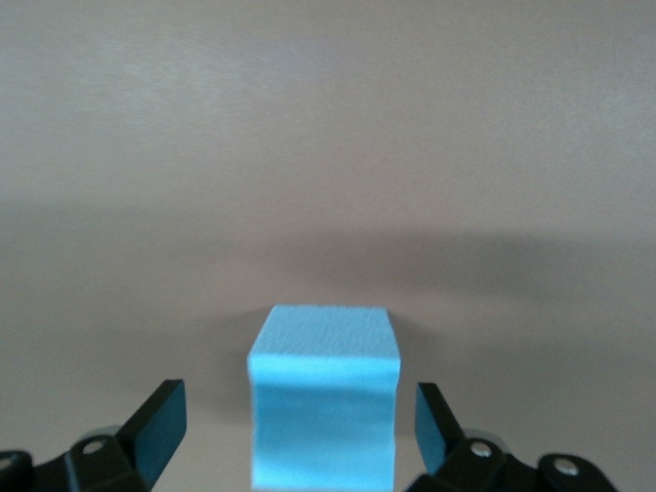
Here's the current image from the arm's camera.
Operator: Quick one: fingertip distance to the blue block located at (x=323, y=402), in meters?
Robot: 0.014
